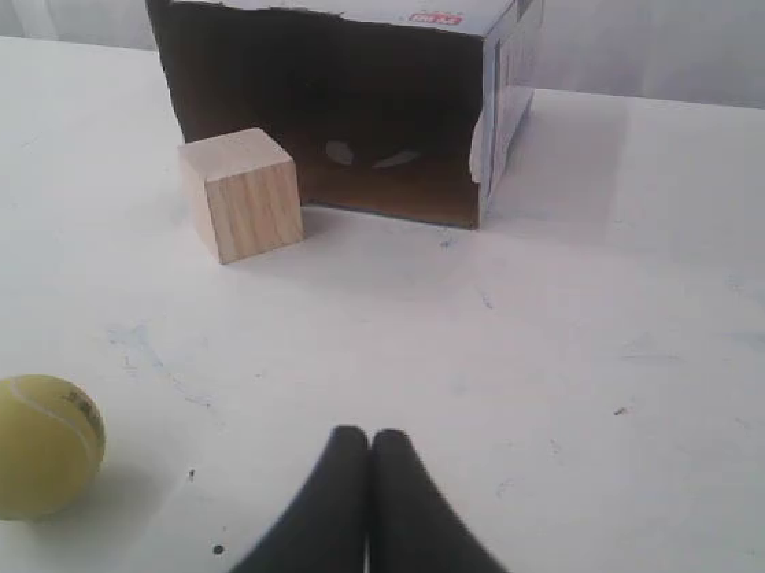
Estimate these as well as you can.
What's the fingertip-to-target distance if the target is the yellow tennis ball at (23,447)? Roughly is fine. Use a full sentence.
The Euclidean distance from the gripper fingertips to the yellow tennis ball at (23,447) is 0.19m.
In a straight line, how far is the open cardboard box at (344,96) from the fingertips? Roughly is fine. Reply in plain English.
Straight-line range from the fingertips to the open cardboard box at (344,96): 0.37m.
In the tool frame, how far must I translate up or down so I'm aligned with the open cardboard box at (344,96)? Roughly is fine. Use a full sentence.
In gripper coordinates, the vertical correction needed to align with the open cardboard box at (344,96) is 0.04m up.
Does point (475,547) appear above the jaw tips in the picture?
No.
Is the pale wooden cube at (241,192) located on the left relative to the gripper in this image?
Yes.
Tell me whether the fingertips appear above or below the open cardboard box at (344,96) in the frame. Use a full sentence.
In the frame, the fingertips are below the open cardboard box at (344,96).
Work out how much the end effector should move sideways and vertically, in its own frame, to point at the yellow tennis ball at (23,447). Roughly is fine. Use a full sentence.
The sideways and vertical offset from the gripper's axis to the yellow tennis ball at (23,447) is 0.13m left and 0.07m down.
